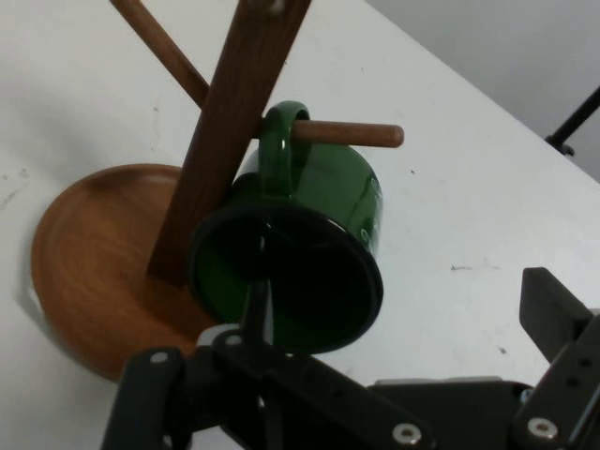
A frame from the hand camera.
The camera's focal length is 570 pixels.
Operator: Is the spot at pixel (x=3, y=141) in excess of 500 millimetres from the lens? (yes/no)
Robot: No
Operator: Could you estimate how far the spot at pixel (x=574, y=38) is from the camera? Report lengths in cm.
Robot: 89.1
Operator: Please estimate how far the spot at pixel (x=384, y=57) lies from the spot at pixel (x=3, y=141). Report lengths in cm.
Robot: 40.8
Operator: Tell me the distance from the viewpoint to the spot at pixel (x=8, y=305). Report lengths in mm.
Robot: 303
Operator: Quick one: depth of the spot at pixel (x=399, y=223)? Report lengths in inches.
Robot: 18.7
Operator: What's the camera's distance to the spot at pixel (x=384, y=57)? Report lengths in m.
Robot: 0.627
